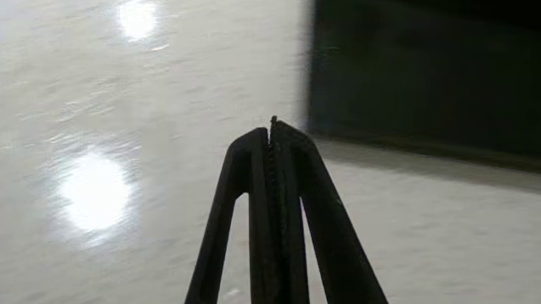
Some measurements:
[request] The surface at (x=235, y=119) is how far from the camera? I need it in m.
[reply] 0.252 m.
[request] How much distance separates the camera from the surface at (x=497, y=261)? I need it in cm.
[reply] 24.3 cm.
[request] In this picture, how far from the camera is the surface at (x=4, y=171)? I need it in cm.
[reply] 22.1 cm.
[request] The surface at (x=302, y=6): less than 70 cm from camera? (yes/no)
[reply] Yes.
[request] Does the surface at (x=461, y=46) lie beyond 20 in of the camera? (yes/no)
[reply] No.
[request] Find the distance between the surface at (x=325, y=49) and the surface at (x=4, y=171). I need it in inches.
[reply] 6.4 in.
